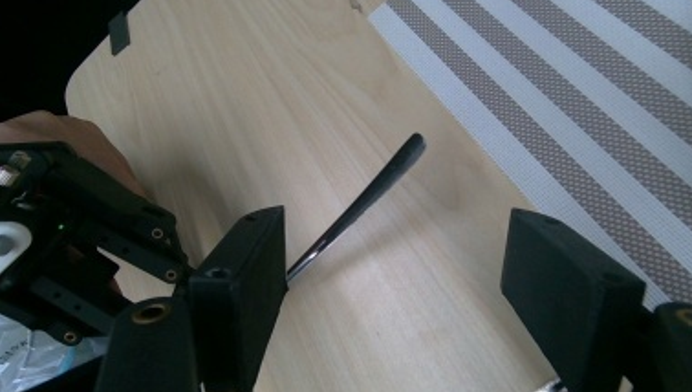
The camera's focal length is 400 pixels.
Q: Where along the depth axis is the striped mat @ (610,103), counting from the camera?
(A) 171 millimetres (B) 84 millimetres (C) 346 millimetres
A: (A) 171 millimetres
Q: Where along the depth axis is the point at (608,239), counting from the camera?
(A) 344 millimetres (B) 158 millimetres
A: (B) 158 millimetres
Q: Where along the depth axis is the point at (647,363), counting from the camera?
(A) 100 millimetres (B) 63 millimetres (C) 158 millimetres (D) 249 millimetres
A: (B) 63 millimetres
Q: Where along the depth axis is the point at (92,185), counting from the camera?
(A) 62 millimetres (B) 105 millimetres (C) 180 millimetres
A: (C) 180 millimetres
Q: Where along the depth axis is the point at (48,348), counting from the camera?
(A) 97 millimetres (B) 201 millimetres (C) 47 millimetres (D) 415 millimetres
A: (B) 201 millimetres
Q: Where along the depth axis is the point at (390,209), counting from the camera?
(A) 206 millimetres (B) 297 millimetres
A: (A) 206 millimetres
